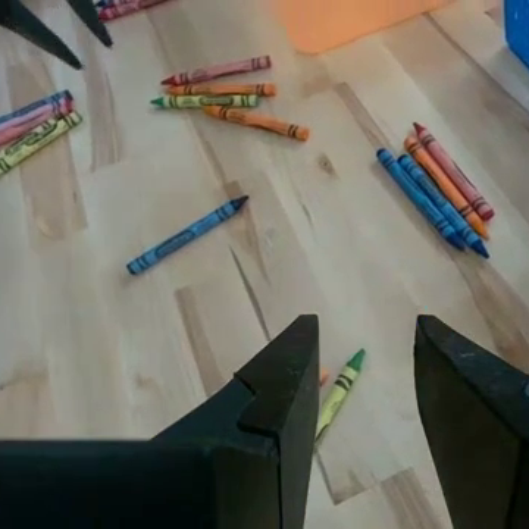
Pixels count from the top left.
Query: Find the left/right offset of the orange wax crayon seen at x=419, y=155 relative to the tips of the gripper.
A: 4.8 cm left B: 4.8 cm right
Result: B
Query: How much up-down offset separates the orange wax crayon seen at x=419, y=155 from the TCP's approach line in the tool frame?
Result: 0.9 cm up
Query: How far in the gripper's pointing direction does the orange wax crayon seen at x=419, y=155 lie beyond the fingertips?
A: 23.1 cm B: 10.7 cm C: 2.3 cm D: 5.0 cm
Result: A
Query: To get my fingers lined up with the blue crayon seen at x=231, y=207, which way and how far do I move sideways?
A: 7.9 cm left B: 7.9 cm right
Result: A
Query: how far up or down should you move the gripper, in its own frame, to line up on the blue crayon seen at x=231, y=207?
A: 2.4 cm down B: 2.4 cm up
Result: A
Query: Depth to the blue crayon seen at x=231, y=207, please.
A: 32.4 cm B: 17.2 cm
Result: A
